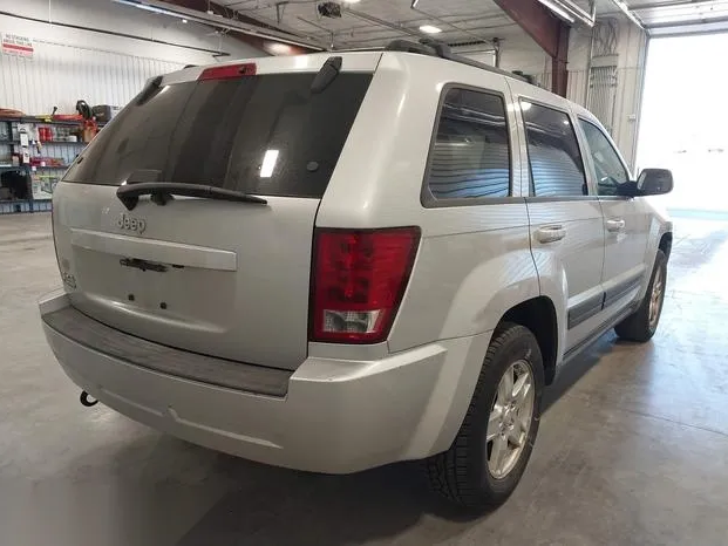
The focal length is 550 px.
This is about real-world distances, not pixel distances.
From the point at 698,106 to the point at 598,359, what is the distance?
12.8 m

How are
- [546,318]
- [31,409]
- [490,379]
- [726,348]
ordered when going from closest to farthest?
1. [490,379]
2. [546,318]
3. [31,409]
4. [726,348]

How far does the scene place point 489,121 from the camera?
79.5 inches

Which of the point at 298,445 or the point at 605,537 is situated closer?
the point at 298,445

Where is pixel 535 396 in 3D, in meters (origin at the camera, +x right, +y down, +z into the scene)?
(0.70, 0.51, 2.27)

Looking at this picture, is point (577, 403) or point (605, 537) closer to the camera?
point (605, 537)

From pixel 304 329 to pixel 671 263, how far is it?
7.69m

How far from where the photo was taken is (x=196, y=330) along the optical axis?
1.69m

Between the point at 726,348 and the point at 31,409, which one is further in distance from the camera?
the point at 726,348

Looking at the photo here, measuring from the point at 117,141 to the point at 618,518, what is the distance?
235cm

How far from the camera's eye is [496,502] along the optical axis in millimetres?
2055

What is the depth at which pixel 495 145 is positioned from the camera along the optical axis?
6.67 ft

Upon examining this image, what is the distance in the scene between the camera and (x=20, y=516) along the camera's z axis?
6.61ft

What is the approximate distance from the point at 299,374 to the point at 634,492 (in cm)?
158

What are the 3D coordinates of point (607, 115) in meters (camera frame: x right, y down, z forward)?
(5.71, -3.69, 13.00)

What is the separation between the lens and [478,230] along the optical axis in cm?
178

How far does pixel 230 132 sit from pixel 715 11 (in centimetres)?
1245

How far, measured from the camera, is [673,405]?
307cm

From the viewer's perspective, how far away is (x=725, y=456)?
253cm

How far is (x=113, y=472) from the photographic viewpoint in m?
2.31

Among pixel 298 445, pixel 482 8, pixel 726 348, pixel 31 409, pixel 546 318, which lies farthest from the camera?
pixel 482 8

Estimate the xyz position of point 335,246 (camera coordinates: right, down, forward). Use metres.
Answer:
(-0.07, -0.07, 1.45)

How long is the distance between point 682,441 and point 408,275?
77.9 inches
